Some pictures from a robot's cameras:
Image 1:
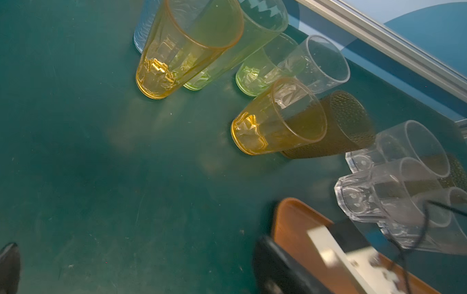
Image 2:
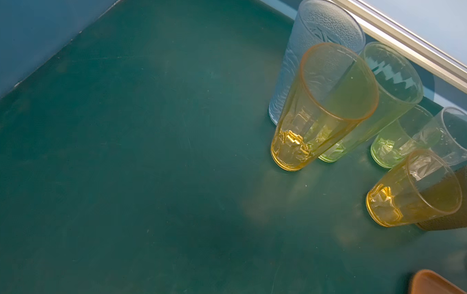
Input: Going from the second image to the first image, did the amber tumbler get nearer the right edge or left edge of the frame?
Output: Left edge.
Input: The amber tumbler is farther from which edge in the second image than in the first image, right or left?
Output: Left.
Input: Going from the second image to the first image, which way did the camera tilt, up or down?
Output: Down.
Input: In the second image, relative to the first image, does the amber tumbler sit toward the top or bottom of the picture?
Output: Bottom.
